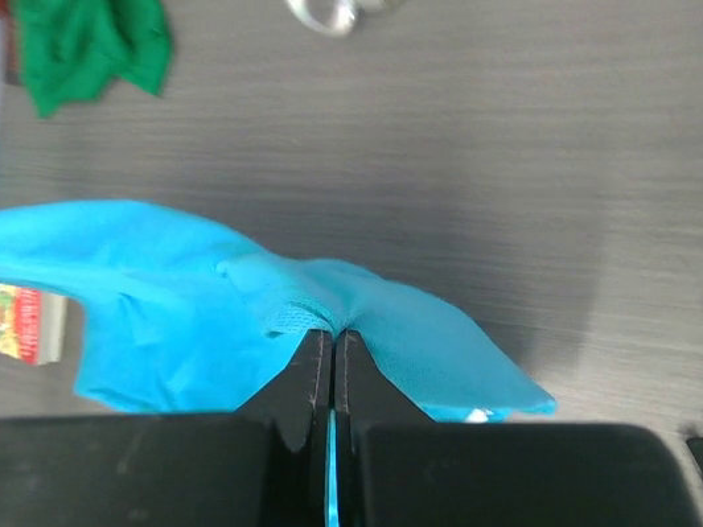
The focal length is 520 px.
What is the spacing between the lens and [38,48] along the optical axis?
0.64 metres

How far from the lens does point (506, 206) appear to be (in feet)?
1.47

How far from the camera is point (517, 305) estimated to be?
0.44 meters

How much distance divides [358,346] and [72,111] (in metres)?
0.70

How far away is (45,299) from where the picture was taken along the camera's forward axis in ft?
2.14

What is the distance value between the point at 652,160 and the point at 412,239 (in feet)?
0.66

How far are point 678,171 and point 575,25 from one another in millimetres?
144

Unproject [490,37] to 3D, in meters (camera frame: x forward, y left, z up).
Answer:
(0.455, -0.122, 0.197)

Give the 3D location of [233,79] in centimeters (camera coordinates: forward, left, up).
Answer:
(57.0, 13.0, 20.2)

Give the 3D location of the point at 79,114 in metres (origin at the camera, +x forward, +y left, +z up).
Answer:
(0.673, 0.356, 0.195)

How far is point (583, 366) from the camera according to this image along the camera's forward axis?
1.372 feet

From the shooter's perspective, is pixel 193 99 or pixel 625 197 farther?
pixel 193 99

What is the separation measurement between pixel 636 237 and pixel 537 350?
0.390 feet

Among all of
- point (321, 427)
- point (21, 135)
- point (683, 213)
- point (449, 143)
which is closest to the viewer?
point (321, 427)

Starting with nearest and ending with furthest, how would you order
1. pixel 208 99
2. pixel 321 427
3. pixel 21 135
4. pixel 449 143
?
pixel 321 427 → pixel 449 143 → pixel 208 99 → pixel 21 135

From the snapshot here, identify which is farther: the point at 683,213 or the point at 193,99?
the point at 193,99

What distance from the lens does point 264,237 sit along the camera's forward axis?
54.8cm

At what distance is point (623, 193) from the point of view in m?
0.41

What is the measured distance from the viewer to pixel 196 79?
1.941 feet

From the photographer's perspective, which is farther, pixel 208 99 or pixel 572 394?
pixel 208 99

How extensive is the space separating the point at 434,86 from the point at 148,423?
0.48m

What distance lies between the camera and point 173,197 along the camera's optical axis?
60.3cm

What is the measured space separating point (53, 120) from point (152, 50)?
0.644ft
